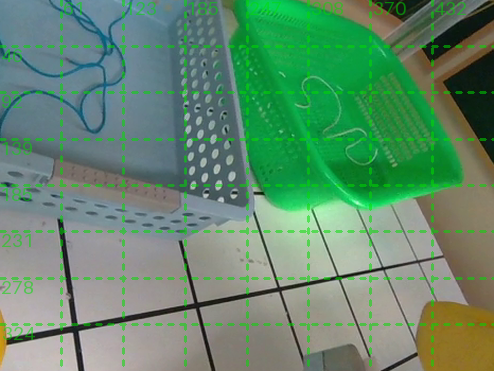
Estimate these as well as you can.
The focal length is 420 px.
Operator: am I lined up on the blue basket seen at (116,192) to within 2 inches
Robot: No
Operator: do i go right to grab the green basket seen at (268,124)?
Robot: Yes
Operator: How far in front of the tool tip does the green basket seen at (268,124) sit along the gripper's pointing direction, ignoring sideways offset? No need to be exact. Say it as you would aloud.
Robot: Thirteen inches
